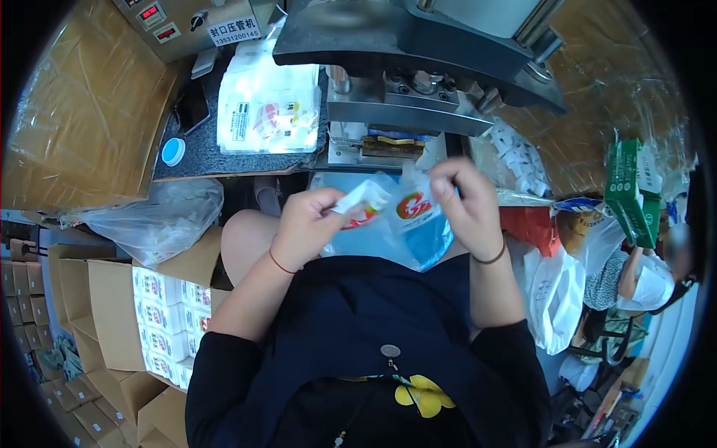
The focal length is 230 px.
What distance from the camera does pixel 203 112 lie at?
16.48 inches

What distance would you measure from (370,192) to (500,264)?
20.0 cm

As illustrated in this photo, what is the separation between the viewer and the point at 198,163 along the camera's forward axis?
1.239 ft

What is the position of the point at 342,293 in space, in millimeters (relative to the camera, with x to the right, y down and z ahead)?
(-16, 113, 371)

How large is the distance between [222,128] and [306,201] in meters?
0.25

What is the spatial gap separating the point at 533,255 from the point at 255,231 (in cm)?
96.0

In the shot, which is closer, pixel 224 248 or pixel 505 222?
pixel 224 248

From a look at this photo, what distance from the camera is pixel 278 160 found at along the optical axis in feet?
1.25

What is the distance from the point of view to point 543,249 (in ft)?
1.80

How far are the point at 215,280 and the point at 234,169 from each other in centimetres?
46.7

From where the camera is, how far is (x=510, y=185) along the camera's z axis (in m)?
0.38

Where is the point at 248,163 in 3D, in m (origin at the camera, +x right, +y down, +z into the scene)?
(-0.190, -0.112, 0.383)

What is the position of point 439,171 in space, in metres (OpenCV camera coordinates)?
(0.090, -0.054, 0.224)

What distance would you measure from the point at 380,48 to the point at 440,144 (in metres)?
0.33

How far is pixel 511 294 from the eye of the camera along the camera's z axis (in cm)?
27.5

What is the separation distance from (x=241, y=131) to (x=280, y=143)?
0.08 m

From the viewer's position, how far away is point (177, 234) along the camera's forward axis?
0.56 metres

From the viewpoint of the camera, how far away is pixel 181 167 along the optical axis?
1.232ft

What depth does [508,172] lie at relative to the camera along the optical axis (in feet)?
1.28
